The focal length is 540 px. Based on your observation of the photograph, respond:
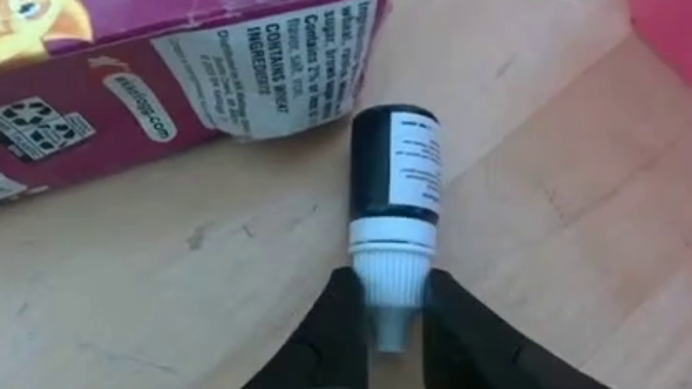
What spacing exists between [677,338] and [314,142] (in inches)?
3.67

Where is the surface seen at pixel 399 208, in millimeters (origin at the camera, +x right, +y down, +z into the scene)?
(10, 3, 106)

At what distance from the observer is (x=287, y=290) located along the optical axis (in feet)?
0.39

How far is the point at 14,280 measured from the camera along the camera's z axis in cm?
11.8

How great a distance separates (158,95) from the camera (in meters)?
0.10

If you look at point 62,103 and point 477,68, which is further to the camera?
point 477,68

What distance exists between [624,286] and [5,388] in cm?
13.6

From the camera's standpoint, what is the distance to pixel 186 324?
116 mm

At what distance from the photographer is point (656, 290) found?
12.1 centimetres

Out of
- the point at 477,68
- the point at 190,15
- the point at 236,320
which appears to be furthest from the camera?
the point at 477,68

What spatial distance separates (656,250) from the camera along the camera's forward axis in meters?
0.12

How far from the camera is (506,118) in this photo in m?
0.14

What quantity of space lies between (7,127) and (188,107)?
0.03 meters

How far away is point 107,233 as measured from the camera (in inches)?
4.82

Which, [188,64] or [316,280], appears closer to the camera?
[188,64]

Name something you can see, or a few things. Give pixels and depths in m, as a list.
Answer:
- tiny dark bottle [394, 183]: 0.108 m
- pink-purple box [58, 42]: 0.083 m

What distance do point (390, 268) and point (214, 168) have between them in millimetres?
51

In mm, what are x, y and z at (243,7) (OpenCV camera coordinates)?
(-16, -30, 86)
